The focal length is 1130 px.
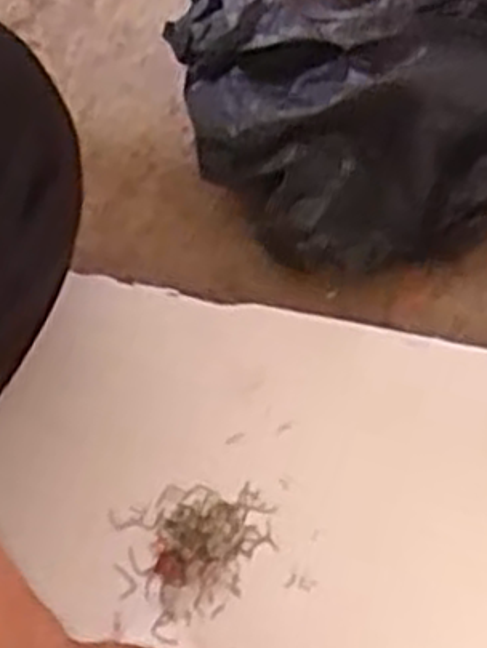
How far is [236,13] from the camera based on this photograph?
0.525 m

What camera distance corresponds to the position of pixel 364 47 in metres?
0.519

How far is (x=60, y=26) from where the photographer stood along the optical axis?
2.243ft

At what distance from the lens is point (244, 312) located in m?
0.584

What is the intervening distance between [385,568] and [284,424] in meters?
0.083

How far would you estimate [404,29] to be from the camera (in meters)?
0.514

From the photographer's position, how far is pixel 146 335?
0.576m

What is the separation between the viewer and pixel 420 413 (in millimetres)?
563

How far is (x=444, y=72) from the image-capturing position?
523mm

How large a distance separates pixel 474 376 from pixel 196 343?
141mm

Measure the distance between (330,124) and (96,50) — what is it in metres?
0.184

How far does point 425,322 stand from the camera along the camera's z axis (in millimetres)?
593

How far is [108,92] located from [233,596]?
0.959 feet

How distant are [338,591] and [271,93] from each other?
242 mm

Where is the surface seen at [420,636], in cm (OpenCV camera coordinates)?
(8.1, 14.2, 52.5)

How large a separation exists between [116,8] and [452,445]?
32.9cm

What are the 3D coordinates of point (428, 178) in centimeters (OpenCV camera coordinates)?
(9.2, -7.2, 55.5)

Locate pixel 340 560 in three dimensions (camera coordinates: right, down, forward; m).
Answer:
(0.046, 0.110, 0.537)
